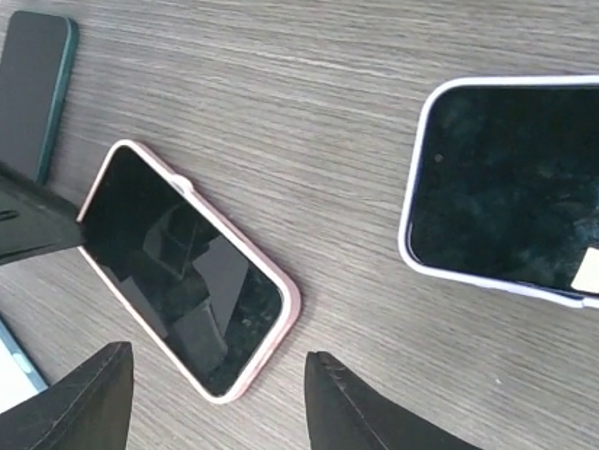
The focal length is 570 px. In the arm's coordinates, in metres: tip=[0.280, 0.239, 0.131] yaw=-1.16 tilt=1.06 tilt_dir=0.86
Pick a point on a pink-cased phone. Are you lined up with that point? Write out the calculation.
Pink-cased phone: at (182, 183)
Spot straight below the gripper: (386, 345)
Offset right in the picture: about -0.106 m
Offset up in the picture: about 0.081 m
Picture right, in the arm's axes = (cos(yaw), sin(yaw)) = (cos(-1.16), sin(-1.16)) = (0.399, -0.917)
Picture up, in the arm's axes = (-sin(yaw), cos(yaw)) = (0.917, 0.399)
Move = offset right * picture right + offset up * picture up = -0.106 * (0.399, -0.917) + 0.081 * (0.917, 0.399) = (0.032, 0.130) m
Target = tip + move = (0.280, 0.239) + (0.032, 0.130) = (0.312, 0.369) m
Distance to move = sqrt(0.032^2 + 0.130^2) = 0.134 m
Lined up (within 0.02 m)? 0.134 >= 0.02, so no
